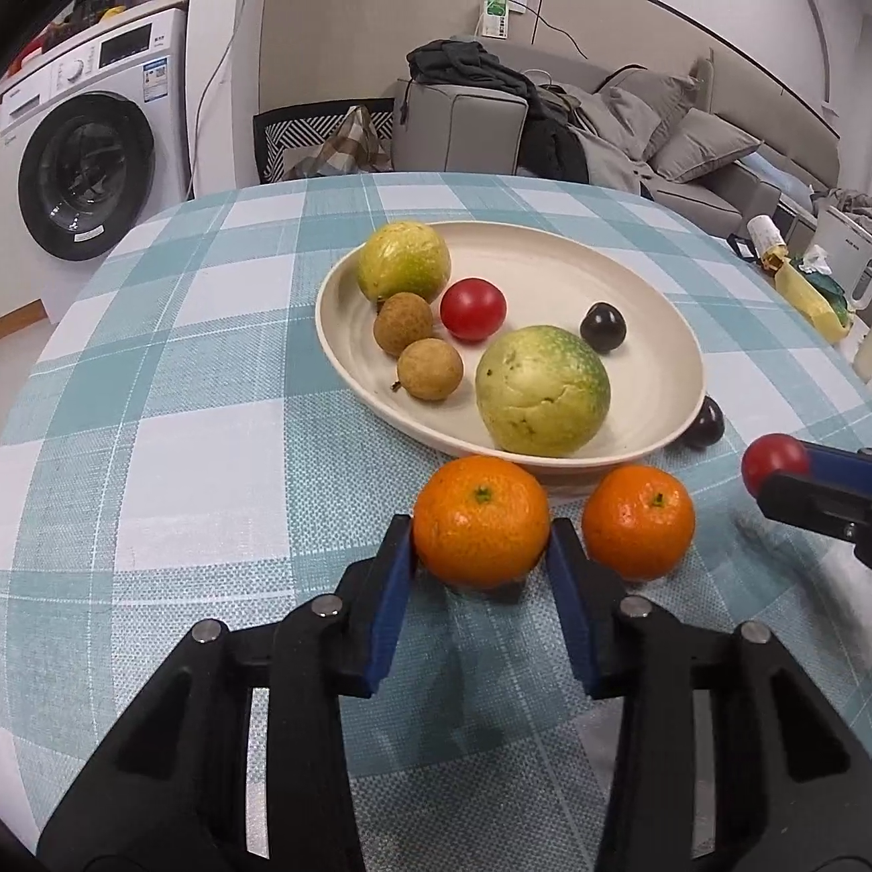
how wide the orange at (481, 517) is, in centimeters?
3.8cm
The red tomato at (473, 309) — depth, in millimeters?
188mm
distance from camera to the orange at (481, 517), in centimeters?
10.4cm
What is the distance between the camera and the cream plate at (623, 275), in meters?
0.245m
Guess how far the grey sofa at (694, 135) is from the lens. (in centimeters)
107.7cm
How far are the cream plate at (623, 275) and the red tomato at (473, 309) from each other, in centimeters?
12.0cm
